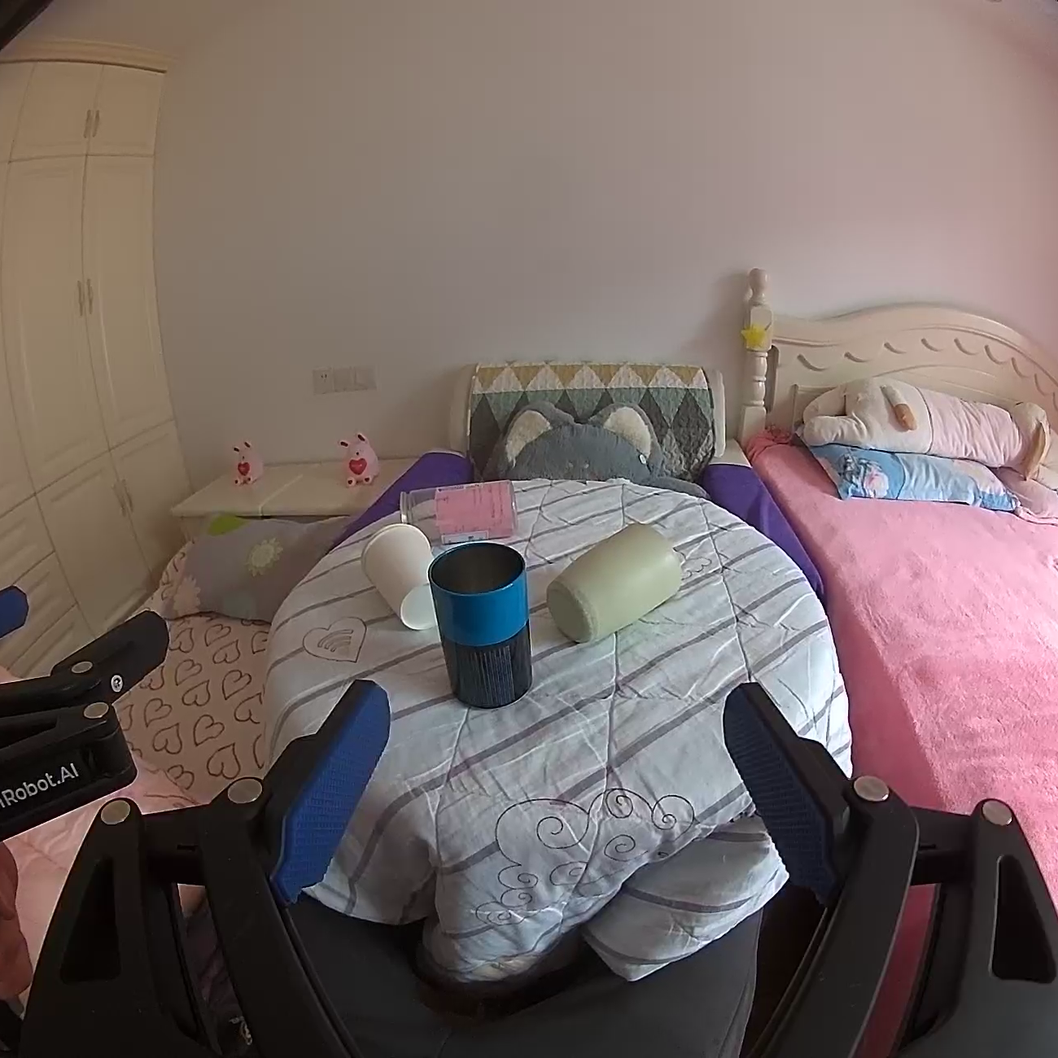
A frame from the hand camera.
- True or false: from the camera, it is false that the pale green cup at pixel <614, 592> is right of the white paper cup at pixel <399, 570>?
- false
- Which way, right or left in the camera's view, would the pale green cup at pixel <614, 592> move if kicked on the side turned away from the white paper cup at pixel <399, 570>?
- left
